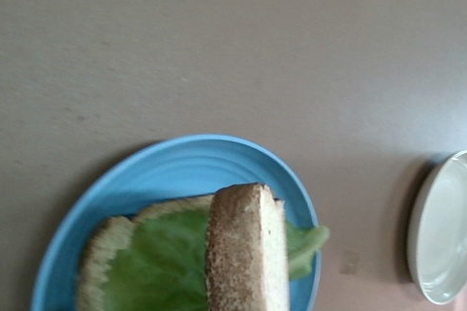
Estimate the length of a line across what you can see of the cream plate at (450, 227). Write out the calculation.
Real size ≈ 19.3 cm
Edge pixels: (435, 303), (461, 152)
Apparent size = √((461 − 435)² + (303 − 152)²) = 153 px
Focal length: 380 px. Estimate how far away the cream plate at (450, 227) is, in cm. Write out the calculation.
Depth = focal length × real size ÷ apparent size = 380 × 19.3 ÷ 153 = 47.9 cm
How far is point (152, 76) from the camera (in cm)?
22.4
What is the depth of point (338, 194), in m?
0.354
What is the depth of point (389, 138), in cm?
39.4
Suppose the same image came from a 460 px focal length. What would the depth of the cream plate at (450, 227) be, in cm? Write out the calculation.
Depth = focal length × real size ÷ apparent size = 460 × 19.3 ÷ 153 = 58.0 cm
